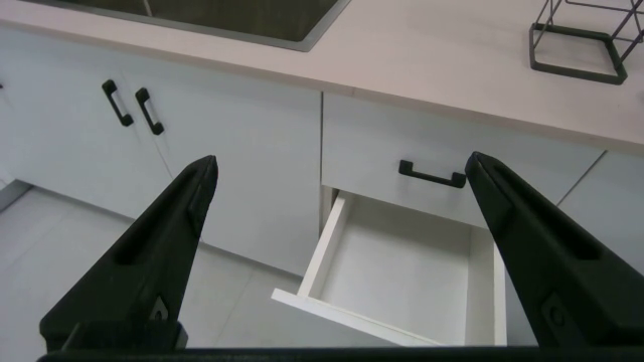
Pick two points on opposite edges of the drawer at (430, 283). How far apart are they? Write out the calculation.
Physical span ≈ 32.8 cm
Opposite edges: (312, 259), (504, 298)
Span in the image = √((504 − 312)² + (298 − 259)²) = 196 px
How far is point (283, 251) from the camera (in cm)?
86.3
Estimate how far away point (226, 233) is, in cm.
89.9
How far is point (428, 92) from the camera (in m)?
0.438
